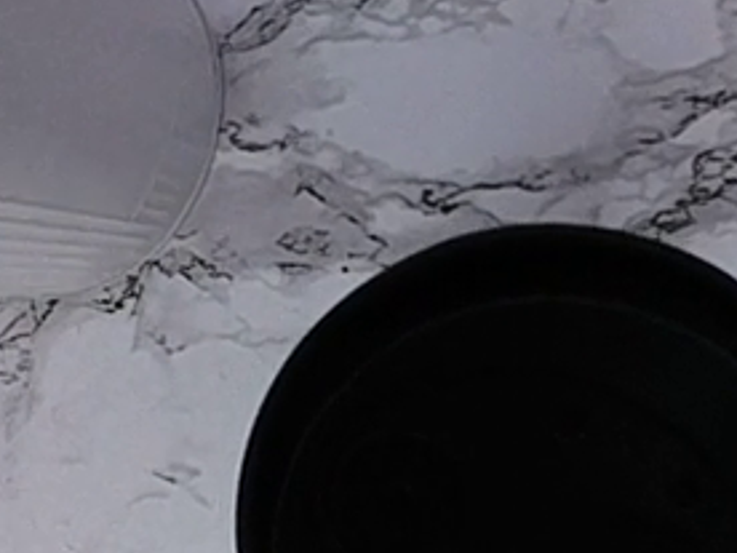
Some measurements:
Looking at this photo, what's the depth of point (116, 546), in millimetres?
251 mm.
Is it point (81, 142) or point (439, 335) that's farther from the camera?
Point (81, 142).
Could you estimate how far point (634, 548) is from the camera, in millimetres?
108 mm.
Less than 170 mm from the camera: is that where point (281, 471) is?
Yes.
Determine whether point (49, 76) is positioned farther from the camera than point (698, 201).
No.
